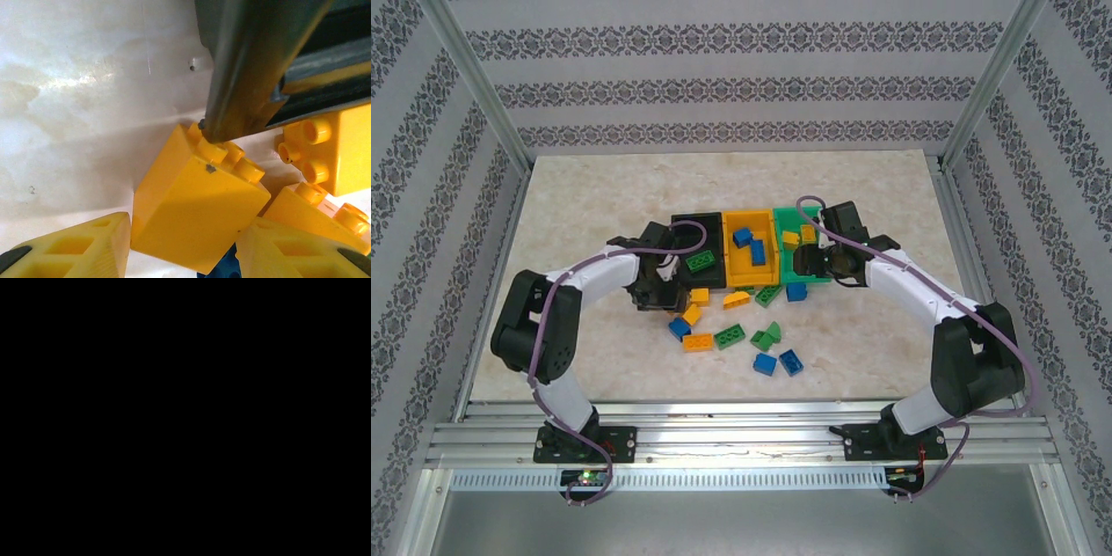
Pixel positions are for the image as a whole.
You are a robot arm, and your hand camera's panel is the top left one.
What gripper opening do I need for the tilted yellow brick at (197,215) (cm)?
Approximately 4.3 centimeters.

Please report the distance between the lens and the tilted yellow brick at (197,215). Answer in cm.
Roughly 7.8 centimeters from the viewpoint.

